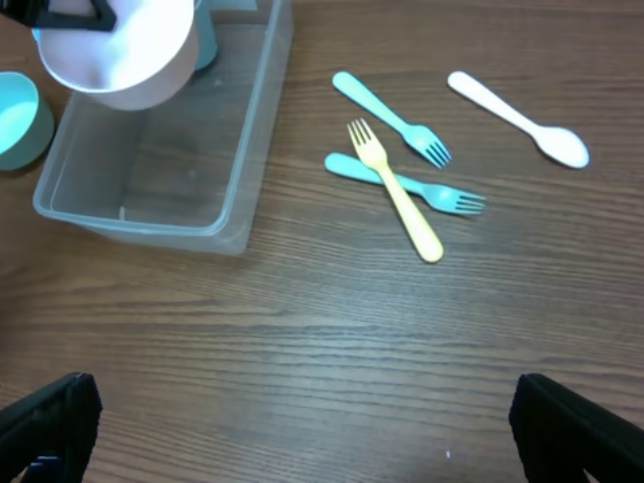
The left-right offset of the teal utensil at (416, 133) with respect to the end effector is 11.7 centimeters right.
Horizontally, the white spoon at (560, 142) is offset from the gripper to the right.
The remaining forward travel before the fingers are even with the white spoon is 34.2 centimeters.
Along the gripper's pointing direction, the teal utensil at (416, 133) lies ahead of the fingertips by 37.2 centimeters.
